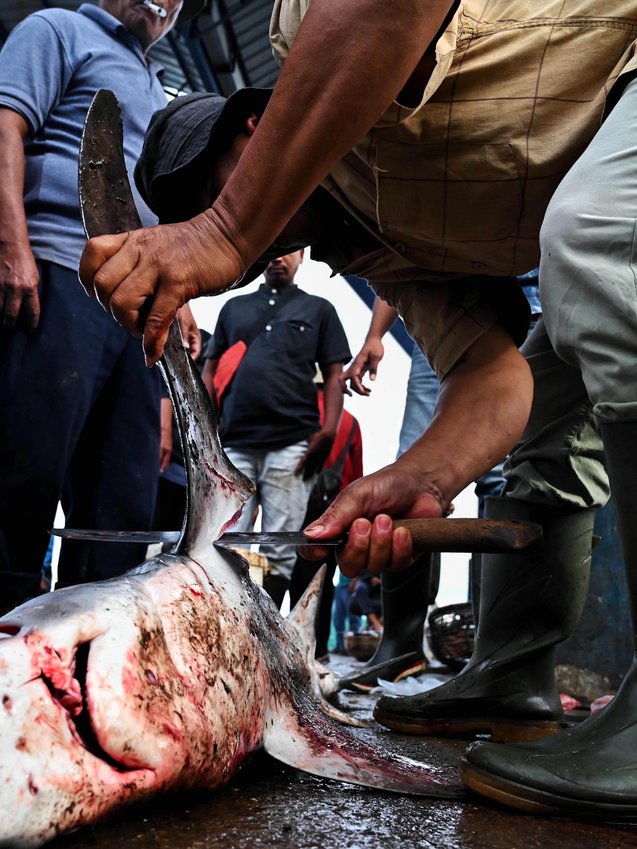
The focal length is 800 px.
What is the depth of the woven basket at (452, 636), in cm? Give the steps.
Opposite edges: (456, 603), (456, 670)
Actual size ~ 36.9 cm
Size in the image = 670 - 603 = 67 px
Depth = focal length * actual size / size in the image = 800 * 36.9 / 67 = 440.6 cm
